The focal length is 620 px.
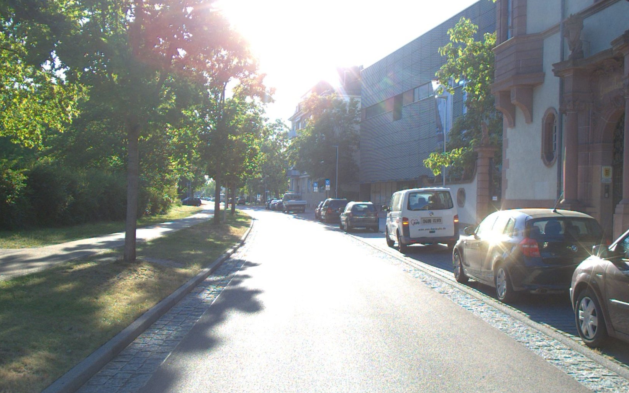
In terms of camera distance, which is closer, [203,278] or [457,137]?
[203,278]

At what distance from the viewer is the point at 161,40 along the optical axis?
10599 mm

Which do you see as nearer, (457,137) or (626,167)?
(626,167)

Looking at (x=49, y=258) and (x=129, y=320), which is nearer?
(x=129, y=320)

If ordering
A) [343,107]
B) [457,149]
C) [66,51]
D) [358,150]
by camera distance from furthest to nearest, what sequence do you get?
[358,150], [343,107], [457,149], [66,51]

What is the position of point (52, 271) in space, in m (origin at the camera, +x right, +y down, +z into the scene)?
(-4.48, 1.23, 10.59)

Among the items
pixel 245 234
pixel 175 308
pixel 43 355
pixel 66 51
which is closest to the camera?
pixel 43 355

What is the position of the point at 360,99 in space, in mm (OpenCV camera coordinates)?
(5735, -11604, 77705)

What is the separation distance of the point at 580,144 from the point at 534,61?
13.7 feet

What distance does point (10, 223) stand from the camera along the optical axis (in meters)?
19.1

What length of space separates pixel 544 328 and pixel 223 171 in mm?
23278

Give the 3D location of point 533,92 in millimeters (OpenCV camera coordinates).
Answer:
(7481, -3398, 21136)

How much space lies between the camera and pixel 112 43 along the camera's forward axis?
12.1 metres

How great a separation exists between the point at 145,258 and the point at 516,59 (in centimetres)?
1423

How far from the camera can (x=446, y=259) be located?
16.6m

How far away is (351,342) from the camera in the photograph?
6.58 metres

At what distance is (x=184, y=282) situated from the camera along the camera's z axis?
10.7 meters

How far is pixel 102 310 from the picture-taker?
25.5 feet

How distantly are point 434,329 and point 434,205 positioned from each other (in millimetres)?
12438

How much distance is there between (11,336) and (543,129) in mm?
18179

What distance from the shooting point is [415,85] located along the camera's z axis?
5501cm

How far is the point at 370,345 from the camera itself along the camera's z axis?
6330mm

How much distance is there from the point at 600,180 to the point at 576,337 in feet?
37.4
